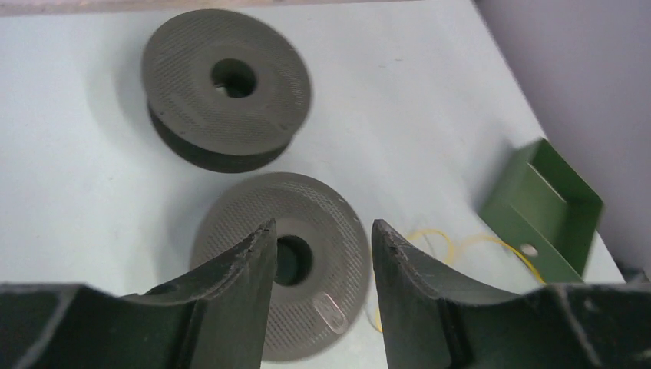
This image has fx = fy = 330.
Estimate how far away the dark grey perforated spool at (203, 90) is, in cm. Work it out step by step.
Real size ≈ 18.9 cm
Edges: (146, 90), (309, 90)
Size in pixels = 309 − 146 = 163 px
Depth = focal length × real size / size in pixels = 330 × 18.9 / 163 = 38.3 cm
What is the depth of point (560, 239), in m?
0.61
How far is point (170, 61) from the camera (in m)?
0.37
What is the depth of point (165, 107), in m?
0.35
